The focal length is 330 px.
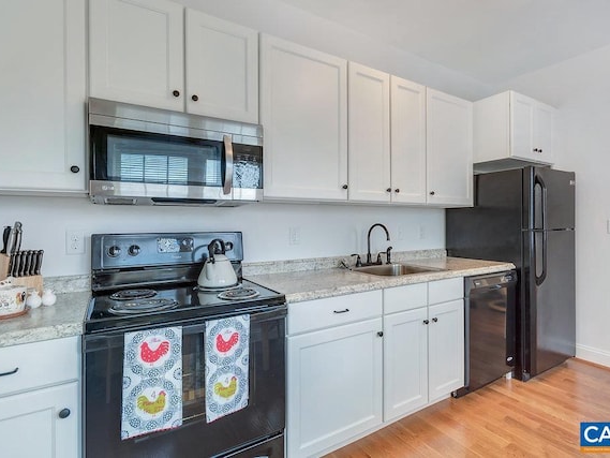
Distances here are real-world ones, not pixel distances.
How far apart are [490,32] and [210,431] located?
10.1 feet

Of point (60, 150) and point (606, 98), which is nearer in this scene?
point (60, 150)

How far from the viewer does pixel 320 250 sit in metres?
2.30

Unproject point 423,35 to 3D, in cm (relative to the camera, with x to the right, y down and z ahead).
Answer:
(92, -148, 254)

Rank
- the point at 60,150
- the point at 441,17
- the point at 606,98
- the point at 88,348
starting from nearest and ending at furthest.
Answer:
the point at 88,348
the point at 60,150
the point at 441,17
the point at 606,98

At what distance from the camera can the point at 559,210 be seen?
2.60 metres

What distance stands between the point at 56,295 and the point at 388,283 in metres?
1.60

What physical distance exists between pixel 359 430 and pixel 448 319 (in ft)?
2.87

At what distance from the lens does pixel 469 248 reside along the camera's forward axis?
2.78m

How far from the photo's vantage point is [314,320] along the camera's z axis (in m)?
1.57

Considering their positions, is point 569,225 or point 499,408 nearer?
point 499,408

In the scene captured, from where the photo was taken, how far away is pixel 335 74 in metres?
1.95

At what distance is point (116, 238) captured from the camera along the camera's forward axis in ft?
5.23

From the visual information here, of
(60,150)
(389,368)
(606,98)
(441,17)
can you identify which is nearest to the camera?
(60,150)

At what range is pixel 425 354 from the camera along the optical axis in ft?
6.52

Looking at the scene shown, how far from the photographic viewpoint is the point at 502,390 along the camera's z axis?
2.35 m

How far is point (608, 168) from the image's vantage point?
268cm

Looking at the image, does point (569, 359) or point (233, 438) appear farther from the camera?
point (569, 359)

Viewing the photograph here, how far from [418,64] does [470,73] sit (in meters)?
0.65

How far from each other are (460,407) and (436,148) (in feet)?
5.86

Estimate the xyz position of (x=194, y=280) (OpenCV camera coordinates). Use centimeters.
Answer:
(-58, 27, 176)

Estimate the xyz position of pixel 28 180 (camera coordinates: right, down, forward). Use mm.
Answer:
(-1039, -181, 1270)

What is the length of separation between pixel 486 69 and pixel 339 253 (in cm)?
231
